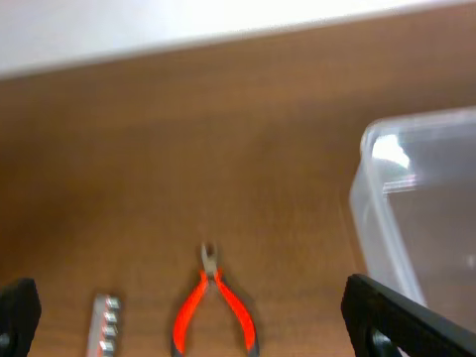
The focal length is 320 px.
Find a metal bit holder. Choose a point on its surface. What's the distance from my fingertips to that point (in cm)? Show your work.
Where the fingertips would meet: at (190, 293), depth ≈ 9.5 cm
Metal bit holder: at (105, 316), depth ≈ 30.7 cm
Ahead = object depth - fingertip depth = 30.7 - 9.5 = 21.2 cm
Right of the fingertips ≈ -8.3 cm
Down from the fingertips ≈ 9.8 cm
Distance = sqrt(ahead^2 + right^2 + down^2) = sqrt(21.2^2 + (-8.3)^2 + 9.8^2) = 24.8 cm
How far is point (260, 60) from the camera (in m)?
0.46
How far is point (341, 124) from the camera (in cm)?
38.0
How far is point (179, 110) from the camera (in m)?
0.44
